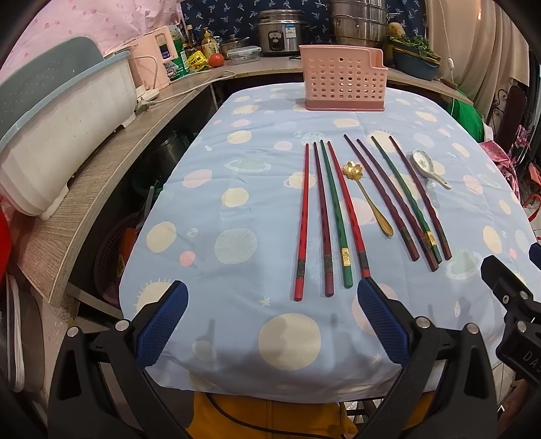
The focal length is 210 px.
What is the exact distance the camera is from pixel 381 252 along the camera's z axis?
189 mm

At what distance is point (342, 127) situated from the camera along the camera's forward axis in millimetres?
339

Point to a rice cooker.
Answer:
(280, 32)

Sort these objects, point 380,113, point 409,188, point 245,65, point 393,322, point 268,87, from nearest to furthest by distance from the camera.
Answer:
point 393,322
point 409,188
point 380,113
point 268,87
point 245,65

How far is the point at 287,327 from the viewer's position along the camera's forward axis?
16.1 cm

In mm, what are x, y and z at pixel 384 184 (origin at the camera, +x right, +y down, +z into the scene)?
(151, -46, 246)

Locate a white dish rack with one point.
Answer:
(61, 134)

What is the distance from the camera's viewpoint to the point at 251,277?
19.5cm

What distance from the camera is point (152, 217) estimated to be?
0.264 meters

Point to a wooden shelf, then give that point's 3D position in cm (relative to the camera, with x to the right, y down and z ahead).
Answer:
(112, 158), at (-27.9, -10.6, 27.5)

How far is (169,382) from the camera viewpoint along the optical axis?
13.7 centimetres

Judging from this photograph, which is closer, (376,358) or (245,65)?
(376,358)

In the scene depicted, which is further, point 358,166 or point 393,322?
point 358,166

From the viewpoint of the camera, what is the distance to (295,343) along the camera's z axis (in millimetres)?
152

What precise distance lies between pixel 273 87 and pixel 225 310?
60.9 centimetres

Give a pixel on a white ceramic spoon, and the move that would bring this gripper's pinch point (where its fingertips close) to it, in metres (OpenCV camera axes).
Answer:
(427, 166), offset (0.247, -0.117, 0.121)

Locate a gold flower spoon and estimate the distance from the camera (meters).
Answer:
[366,198], 0.235 meters

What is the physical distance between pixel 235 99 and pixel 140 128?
287mm

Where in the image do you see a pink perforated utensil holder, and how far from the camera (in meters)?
(343, 79), 0.334 meters

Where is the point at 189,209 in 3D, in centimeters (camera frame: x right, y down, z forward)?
(-10.8, -1.3, 26.2)

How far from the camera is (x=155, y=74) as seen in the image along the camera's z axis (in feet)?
1.484

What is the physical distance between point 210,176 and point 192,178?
0.100 feet

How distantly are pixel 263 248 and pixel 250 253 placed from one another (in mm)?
14
